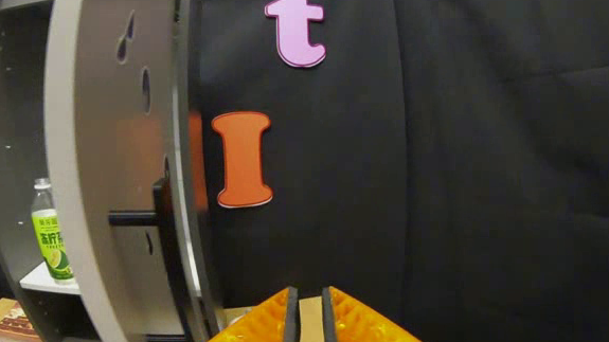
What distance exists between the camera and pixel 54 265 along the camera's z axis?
31.9 cm

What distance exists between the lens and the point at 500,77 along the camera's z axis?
2.165 ft

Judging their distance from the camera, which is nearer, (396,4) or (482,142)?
(482,142)

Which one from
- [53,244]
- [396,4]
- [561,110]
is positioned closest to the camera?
[53,244]

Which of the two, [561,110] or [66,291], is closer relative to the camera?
[66,291]

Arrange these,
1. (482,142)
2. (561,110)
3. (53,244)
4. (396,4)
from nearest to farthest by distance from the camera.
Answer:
(53,244) → (561,110) → (482,142) → (396,4)

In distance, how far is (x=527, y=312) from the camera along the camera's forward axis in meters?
0.610

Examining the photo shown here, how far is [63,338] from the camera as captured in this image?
1.193 feet

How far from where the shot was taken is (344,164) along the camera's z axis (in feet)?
3.000

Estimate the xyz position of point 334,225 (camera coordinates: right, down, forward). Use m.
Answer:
(0.082, 0.172, 0.928)

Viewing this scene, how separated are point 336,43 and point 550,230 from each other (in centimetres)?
76.7

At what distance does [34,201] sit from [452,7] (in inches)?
40.42

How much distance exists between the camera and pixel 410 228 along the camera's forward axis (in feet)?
3.301

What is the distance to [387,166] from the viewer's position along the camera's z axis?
0.953 meters

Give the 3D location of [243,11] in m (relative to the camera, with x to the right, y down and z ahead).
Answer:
(-0.164, -0.474, 0.785)

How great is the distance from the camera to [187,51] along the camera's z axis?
0.398 meters

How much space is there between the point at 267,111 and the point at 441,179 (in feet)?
1.709

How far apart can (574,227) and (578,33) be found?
0.441 meters

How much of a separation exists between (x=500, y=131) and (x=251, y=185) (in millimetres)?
626

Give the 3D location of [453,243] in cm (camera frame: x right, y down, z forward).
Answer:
(40.6, 23.3, 84.5)

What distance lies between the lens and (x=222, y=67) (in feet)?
2.576

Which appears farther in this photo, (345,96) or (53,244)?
(345,96)

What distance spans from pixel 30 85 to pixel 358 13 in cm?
87.1
